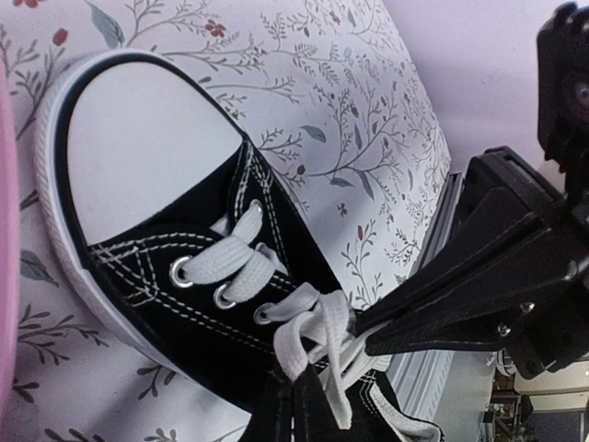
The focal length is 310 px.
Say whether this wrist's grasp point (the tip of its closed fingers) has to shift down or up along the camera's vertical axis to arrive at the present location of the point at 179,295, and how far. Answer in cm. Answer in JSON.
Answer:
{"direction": "up", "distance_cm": 3.0}

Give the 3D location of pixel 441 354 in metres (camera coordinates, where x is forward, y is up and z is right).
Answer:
(0.314, -0.161, 0.174)

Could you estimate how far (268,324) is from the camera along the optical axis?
0.103 metres

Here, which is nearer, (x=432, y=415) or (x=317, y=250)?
(x=317, y=250)

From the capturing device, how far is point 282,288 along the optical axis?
10.4 centimetres

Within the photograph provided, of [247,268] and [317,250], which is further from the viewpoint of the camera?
[317,250]

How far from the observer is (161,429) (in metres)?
0.096

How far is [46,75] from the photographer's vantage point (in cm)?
8.6

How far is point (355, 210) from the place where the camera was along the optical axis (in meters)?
0.226

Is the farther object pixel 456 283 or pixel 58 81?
pixel 456 283

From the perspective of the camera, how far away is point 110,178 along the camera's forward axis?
0.070m

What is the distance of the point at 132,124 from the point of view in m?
0.075

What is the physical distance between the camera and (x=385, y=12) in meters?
0.436

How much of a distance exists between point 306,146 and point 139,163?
0.133 meters

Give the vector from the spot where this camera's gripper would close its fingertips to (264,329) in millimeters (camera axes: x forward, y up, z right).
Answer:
(9, 13, -10)

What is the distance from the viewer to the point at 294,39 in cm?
21.3

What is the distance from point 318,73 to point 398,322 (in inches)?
7.74

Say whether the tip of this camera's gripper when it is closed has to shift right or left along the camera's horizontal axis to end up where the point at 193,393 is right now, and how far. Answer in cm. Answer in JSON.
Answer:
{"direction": "left", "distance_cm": 4.1}

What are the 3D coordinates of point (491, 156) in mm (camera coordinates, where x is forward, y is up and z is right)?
(121, 28, 91)

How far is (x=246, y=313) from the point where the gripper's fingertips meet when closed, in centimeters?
2.6

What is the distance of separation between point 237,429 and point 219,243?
9.6cm

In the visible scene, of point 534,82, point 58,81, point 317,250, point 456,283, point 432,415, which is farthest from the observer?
point 534,82

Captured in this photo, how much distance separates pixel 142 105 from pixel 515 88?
60.9cm

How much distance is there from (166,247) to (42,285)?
5.1cm

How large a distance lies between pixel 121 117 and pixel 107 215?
0.087 feet

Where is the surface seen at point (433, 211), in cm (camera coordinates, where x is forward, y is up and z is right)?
(37.1, 0.7, 17.9)

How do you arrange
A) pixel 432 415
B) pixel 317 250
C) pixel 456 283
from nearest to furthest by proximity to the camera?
pixel 456 283 < pixel 317 250 < pixel 432 415
